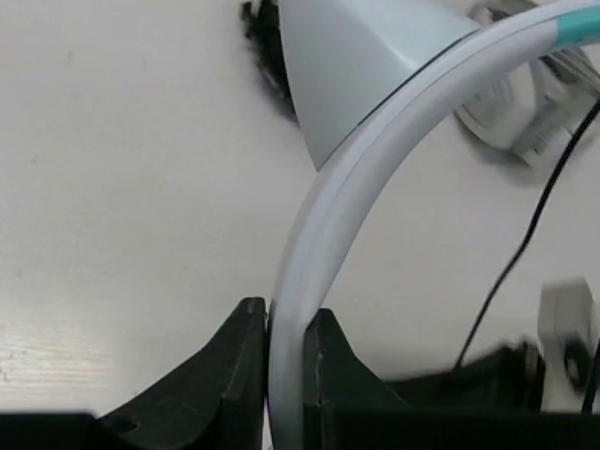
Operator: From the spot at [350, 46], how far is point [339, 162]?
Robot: 25 millimeters
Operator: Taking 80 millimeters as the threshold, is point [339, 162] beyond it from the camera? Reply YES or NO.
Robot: YES
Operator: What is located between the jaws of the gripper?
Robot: A curved white band
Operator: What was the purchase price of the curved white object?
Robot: Cannot be determined from the photo
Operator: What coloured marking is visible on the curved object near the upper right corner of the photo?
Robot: The curved object has a teal section there.
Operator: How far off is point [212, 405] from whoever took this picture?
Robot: 83 millimeters
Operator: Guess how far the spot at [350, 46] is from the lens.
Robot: 130 millimeters
